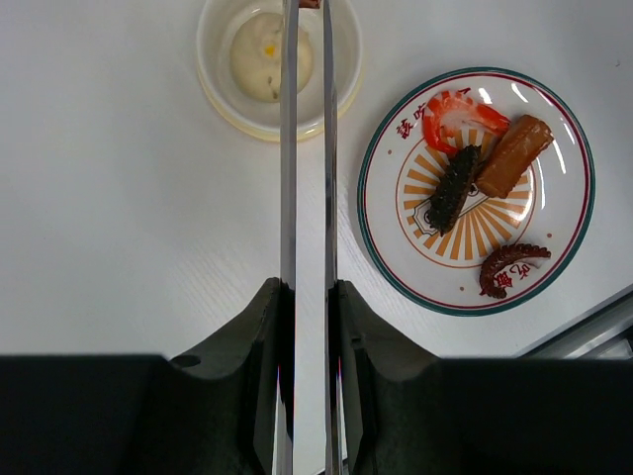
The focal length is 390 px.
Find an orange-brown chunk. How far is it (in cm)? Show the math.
Location: (528, 138)
Edge pixels: (483, 192), (541, 121)
Apparent size = sqrt((541 - 483)^2 + (192 - 121)^2) = 92 px
True size: about 7.2 cm
Distance from the camera = focal length * true size / apparent size = 390 * 7.2 / 92 = 30.5 cm
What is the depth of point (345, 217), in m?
0.33
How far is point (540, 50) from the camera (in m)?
0.32
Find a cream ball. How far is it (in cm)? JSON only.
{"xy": [255, 48], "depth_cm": 25.6}
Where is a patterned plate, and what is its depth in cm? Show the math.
Location: (429, 266)
Edge pixels: (476, 68), (476, 315)
Apparent size = 315 - 68 = 247 px
True size: about 20.0 cm
Distance from the camera = focal length * true size / apparent size = 390 * 20.0 / 247 = 31.6 cm
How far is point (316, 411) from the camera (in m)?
0.35
